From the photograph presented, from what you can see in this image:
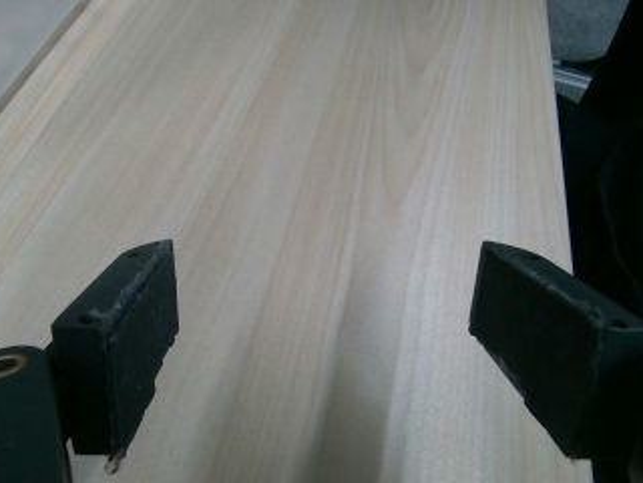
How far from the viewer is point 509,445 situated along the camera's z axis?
134mm

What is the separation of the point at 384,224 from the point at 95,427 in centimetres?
12.4

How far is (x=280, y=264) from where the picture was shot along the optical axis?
0.496 ft

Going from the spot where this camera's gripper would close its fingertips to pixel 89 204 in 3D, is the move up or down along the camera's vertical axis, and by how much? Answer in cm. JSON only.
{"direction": "up", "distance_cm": 2.1}

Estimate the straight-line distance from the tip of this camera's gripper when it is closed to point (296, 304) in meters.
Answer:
0.035

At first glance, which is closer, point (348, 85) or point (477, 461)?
point (477, 461)

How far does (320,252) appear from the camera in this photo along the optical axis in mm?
156

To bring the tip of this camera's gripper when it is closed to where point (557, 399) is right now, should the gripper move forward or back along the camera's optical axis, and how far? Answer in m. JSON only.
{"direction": "back", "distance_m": 0.038}

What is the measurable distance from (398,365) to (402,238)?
0.156ft

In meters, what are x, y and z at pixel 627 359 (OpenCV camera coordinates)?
(0.045, 0.018, 0.068)

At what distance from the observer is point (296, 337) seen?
0.139m

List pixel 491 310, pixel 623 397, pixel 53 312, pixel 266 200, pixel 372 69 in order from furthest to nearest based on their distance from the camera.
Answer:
pixel 372 69 > pixel 266 200 > pixel 53 312 > pixel 491 310 > pixel 623 397

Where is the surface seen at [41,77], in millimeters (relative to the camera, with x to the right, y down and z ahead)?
(-118, -69, 175)

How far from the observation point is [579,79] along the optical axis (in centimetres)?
120.6

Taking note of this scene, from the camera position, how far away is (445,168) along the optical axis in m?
0.186

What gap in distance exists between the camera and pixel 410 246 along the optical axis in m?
0.164

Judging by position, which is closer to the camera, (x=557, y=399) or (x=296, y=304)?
(x=557, y=399)

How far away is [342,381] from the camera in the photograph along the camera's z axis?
0.442 ft

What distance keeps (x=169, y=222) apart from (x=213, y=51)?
9.5 cm

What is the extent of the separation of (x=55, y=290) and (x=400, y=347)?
0.112 m

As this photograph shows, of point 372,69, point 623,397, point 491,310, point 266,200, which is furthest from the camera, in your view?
point 372,69

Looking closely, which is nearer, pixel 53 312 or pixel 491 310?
pixel 491 310

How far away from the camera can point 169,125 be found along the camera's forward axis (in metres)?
0.173

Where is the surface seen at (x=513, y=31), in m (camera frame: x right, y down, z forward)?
(0.104, -0.114, 0.245)

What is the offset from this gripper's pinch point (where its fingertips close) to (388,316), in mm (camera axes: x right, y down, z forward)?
(22, 18, 34)

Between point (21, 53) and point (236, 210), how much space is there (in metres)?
0.106

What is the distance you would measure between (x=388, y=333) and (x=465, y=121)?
0.110 metres
